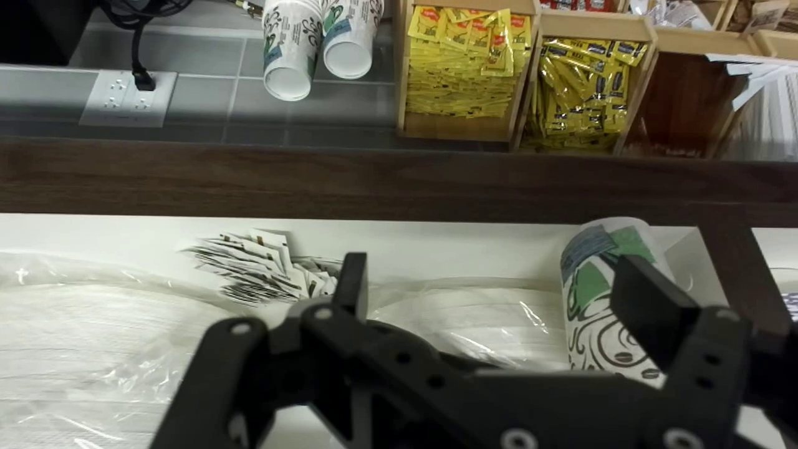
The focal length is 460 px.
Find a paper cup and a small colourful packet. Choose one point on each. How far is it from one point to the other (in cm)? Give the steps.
Paper cup: pixel (356, 38), depth ≈ 54.5 cm
Small colourful packet: pixel (427, 22), depth ≈ 54.5 cm
Gap across the image ≈ 8.7 cm
Depth gap = 54.5 - 54.5 = 0.0 cm
Straight-line distance = √(gap across the image² + depth gap²) = √(8.7² + 0.0²) = 8.7 cm
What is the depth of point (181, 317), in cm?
34.4
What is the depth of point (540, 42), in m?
0.589
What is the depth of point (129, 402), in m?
0.299
